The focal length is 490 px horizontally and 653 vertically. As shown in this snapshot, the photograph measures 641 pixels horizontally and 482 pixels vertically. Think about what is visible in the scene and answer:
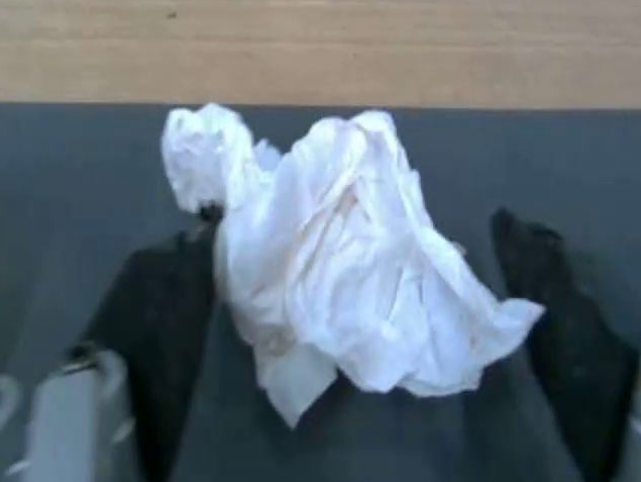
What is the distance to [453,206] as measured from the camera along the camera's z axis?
0.161m

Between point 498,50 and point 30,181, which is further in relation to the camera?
point 498,50

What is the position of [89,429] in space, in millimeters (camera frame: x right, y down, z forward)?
(-34, 21, 73)

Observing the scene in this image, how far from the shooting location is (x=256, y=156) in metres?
0.138

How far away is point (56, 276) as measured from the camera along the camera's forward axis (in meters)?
0.134

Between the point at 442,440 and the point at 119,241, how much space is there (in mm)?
99

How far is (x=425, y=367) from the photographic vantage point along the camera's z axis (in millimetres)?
118

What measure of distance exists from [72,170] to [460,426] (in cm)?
13.0

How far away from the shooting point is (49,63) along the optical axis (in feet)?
0.630

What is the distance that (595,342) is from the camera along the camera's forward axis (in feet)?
0.311

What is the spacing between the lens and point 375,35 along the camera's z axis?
22.0cm

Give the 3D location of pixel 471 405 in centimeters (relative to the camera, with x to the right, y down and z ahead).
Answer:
(4.1, 3.3, 13.1)

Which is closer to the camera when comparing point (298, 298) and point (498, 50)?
point (298, 298)

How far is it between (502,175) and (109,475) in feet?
0.464

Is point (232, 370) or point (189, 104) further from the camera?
point (189, 104)

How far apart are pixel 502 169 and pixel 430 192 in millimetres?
29

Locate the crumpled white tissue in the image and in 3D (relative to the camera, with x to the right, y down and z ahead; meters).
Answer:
(344, 273), at (0.006, 0.006, 0.119)

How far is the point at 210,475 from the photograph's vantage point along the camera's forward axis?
11.7 centimetres
